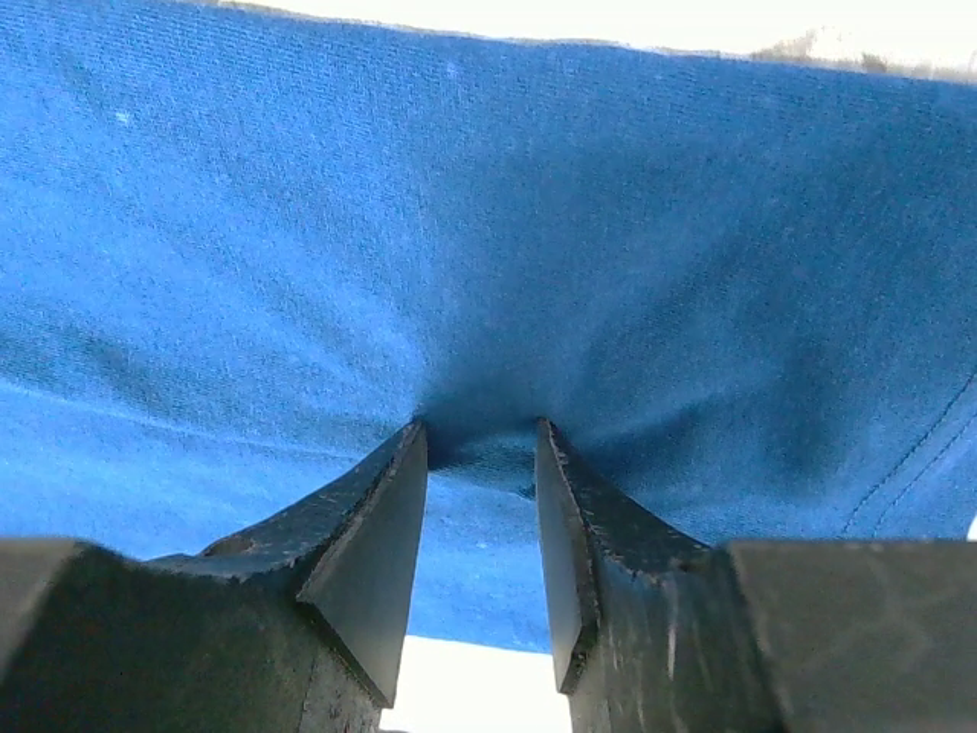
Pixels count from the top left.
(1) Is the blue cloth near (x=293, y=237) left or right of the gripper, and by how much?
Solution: That's 3 cm to the left.
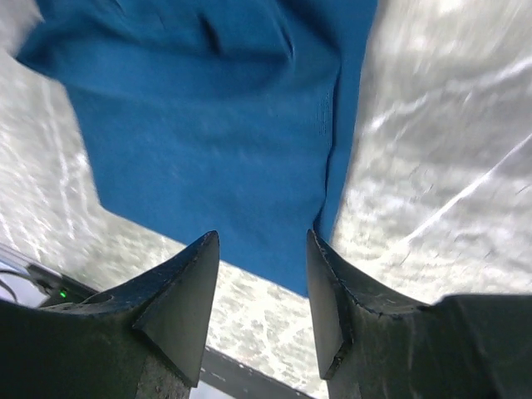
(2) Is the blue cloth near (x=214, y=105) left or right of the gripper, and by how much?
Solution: That's 3 cm to the left.
